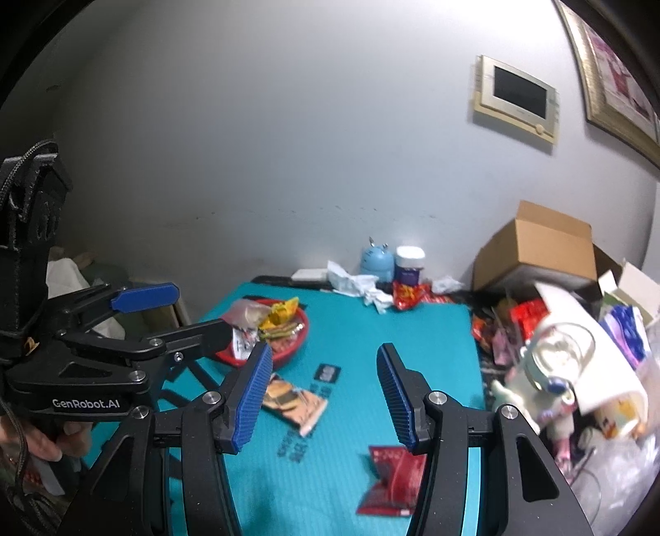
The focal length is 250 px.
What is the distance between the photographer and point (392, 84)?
0.431 meters

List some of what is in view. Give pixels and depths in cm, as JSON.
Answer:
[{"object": "red packet", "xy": [392, 478], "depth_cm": 19.7}]

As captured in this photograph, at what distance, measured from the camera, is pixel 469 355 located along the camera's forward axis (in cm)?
39.0

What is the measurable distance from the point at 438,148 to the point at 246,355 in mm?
582

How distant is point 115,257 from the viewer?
39.76 inches

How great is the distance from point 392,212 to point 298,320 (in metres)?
0.343

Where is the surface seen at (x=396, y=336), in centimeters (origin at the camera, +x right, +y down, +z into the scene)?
(13.8, 10.6, 46.9)

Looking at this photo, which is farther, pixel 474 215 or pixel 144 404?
pixel 474 215

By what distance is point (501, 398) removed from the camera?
0.236m

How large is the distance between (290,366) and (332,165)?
45.8 cm

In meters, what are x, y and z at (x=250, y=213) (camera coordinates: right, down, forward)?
(-0.212, -0.194, 0.687)

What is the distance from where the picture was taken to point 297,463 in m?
0.264

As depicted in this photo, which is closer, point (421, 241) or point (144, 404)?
point (144, 404)

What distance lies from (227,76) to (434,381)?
863 mm

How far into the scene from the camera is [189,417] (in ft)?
0.206

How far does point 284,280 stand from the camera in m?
0.716

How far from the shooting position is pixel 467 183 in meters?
0.496

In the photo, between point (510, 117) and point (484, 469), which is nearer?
point (484, 469)
